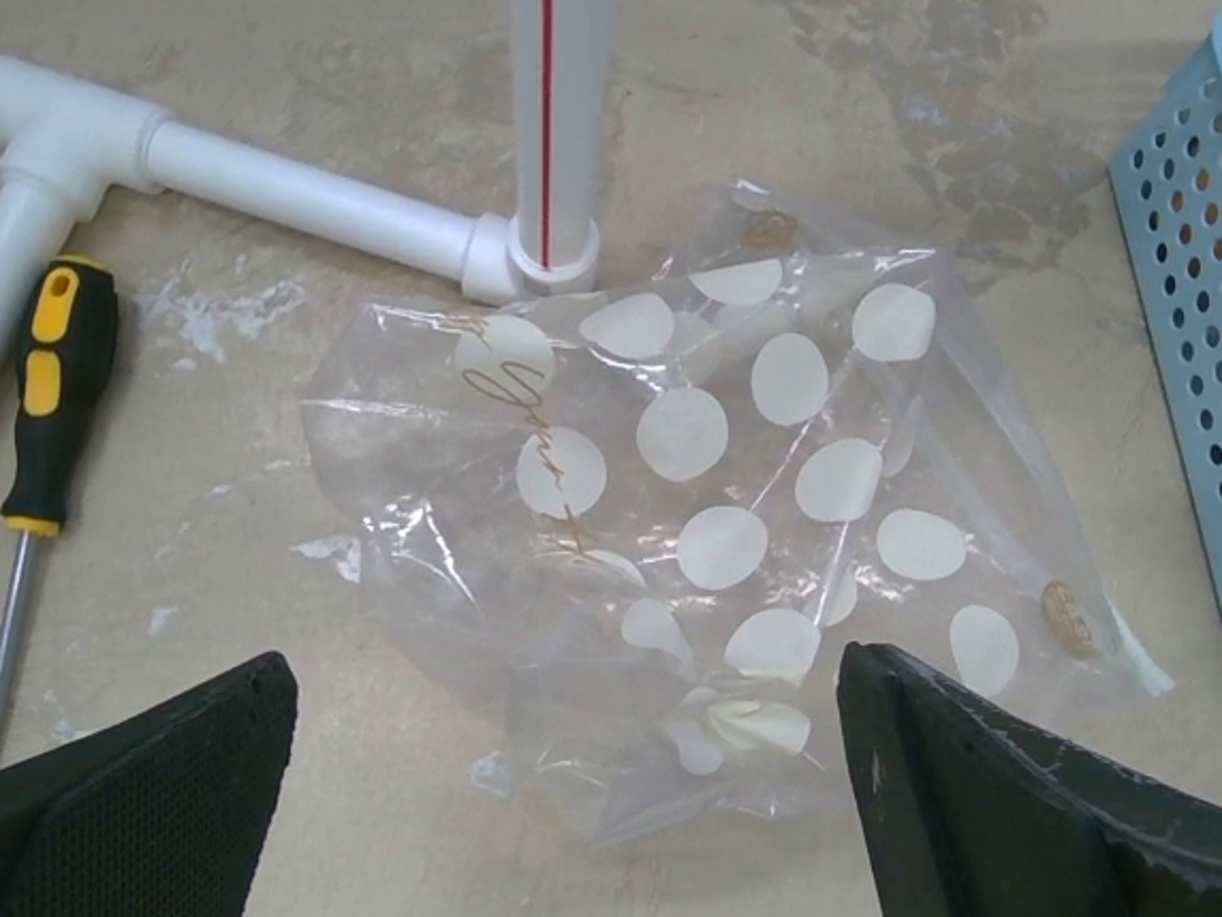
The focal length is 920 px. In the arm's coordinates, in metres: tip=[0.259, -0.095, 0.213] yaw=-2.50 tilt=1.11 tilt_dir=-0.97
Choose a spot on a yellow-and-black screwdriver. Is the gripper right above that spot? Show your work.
Yellow-and-black screwdriver: pixel (52, 417)
Spot straight below the gripper: (553, 715)
Gap right in the picture ≈ -0.181 m
Gap up in the picture ≈ 0.100 m
Picture right, in the arm's axes = (cos(yaw), sin(yaw)) = (cos(-2.50), sin(-2.50)) = (-0.801, -0.598)
Picture up, in the arm's axes = (-sin(yaw), cos(yaw)) = (0.598, -0.801)
Move = gap right * picture right + gap up * picture up = -0.181 * (-0.801, -0.598) + 0.100 * (0.598, -0.801) = (0.205, 0.028) m
Goal = tip + move = (0.259, -0.095) + (0.205, 0.028) = (0.464, -0.067) m
Length of the move = sqrt(0.205^2 + 0.028^2) = 0.207 m
Lined up (within 0.02 m)? 0.207 >= 0.02, so no
